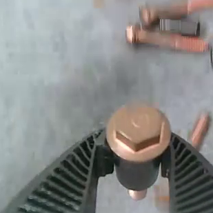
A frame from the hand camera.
The copper hex-head bolt located at (138, 127) sits 11.1 centimetres from the camera.
From where the picture was taken, the point at (193, 20) is about 29.3 centimetres away.
The camera depth at the point at (29, 37) is 34.8 centimetres.
